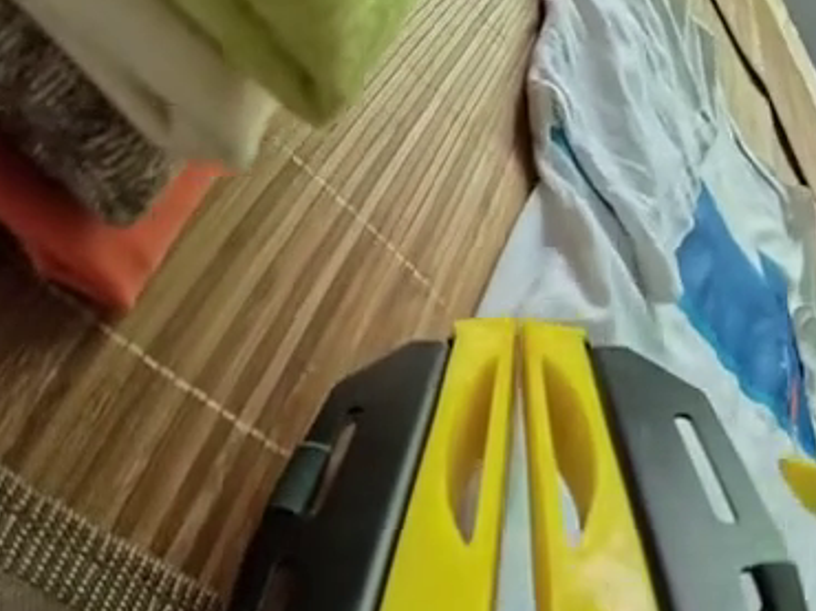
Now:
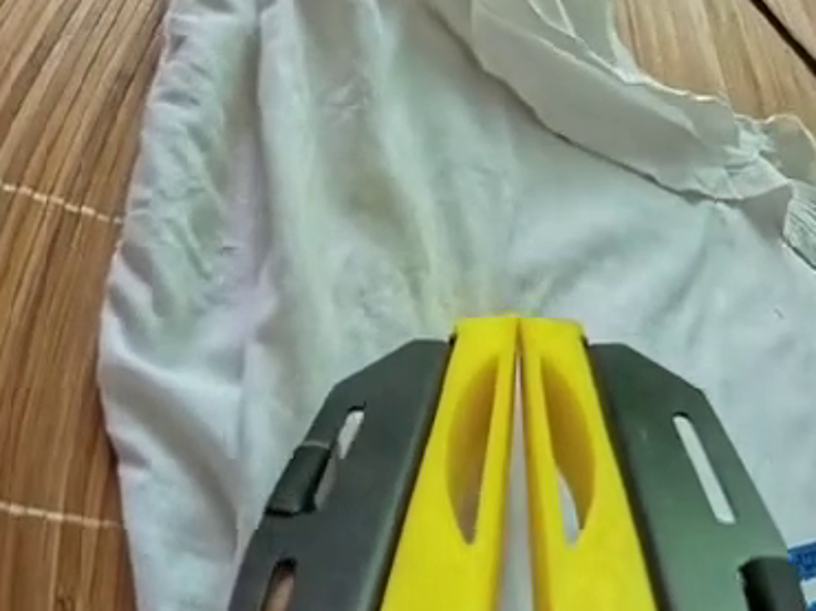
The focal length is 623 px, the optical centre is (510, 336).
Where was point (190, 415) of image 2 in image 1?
[565, 193]
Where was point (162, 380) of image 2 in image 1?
[553, 172]
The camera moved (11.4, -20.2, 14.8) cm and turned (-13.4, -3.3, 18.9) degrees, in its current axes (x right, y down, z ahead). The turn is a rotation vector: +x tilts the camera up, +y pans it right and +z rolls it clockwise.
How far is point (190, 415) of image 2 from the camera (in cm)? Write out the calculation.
Match in image 1: (565, 193)
Lens distortion: too large to triangulate
Depth by eye ~ 18.6 cm
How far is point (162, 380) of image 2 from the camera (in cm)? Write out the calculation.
Match in image 1: (553, 172)
Lens distortion: too large to triangulate
Depth by eye ~ 18.7 cm
